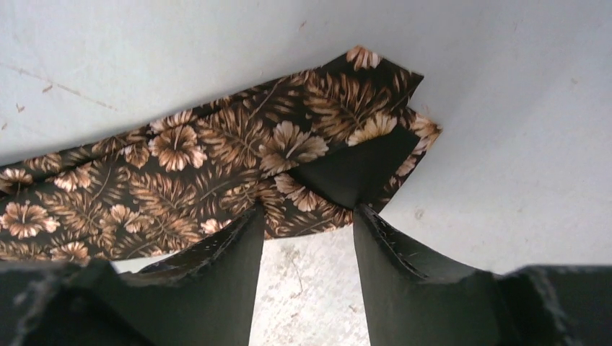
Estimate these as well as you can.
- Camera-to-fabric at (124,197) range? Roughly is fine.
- 15 centimeters.
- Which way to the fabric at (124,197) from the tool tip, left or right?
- Left.
